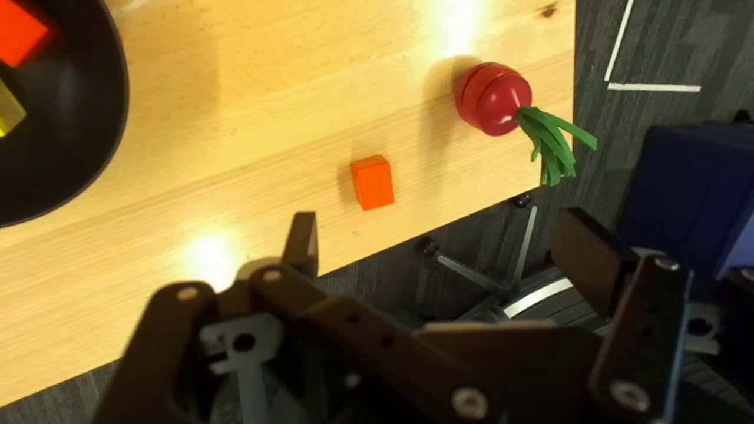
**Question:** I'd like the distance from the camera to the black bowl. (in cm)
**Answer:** 27.1

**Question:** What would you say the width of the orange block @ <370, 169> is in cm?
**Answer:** 3.1

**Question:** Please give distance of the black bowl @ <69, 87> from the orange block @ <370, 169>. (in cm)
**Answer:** 20.7

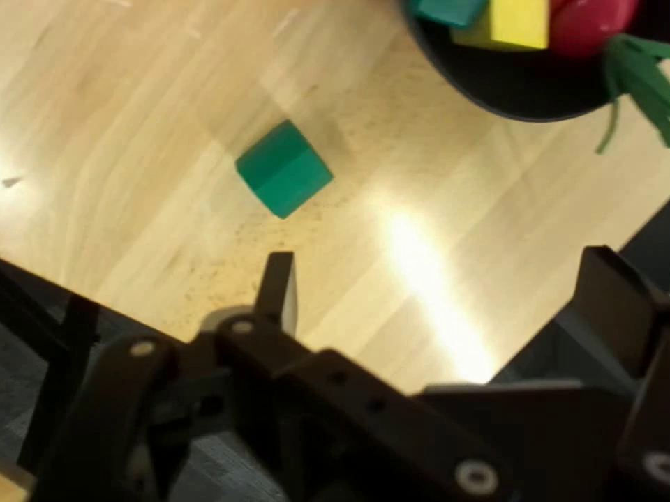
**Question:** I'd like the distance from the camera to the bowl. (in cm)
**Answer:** 27.1

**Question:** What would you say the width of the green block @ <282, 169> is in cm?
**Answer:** 3.9

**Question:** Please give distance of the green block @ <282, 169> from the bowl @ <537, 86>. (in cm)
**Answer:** 14.2

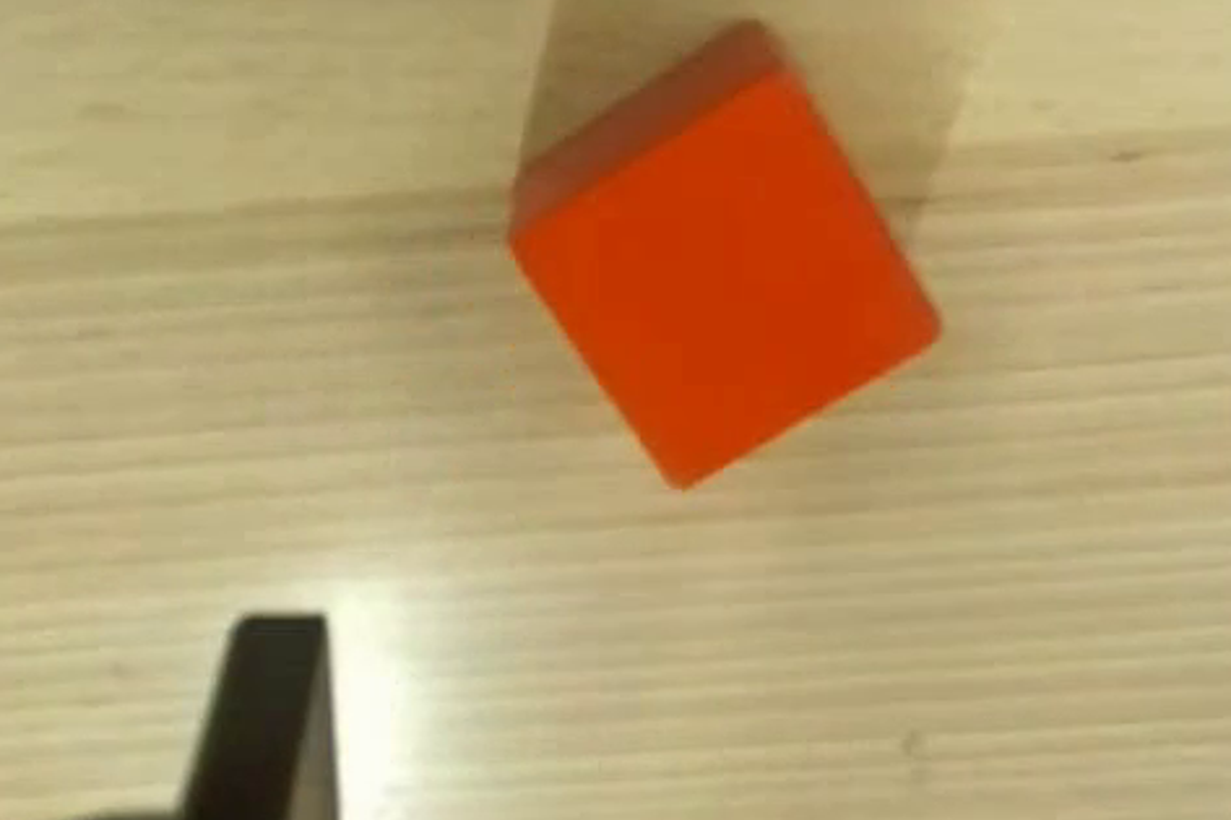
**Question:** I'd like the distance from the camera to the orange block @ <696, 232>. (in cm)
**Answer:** 22.1

